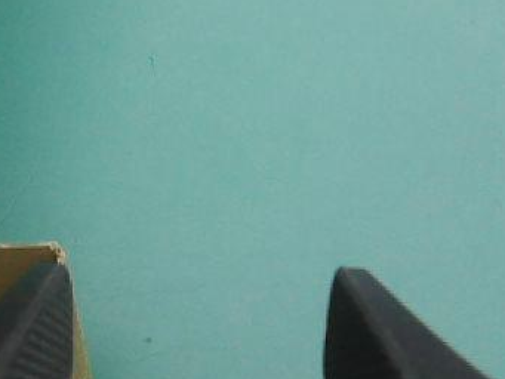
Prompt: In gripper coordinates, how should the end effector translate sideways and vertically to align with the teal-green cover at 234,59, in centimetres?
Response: Move the gripper 2.5 centimetres to the right and 5.3 centimetres down.

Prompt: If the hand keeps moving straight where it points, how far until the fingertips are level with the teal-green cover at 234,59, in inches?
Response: 13.8 inches ahead.

